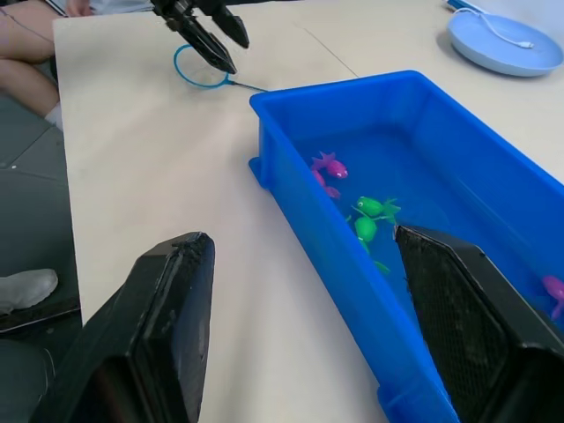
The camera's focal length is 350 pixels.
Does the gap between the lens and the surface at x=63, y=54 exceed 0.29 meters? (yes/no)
Yes

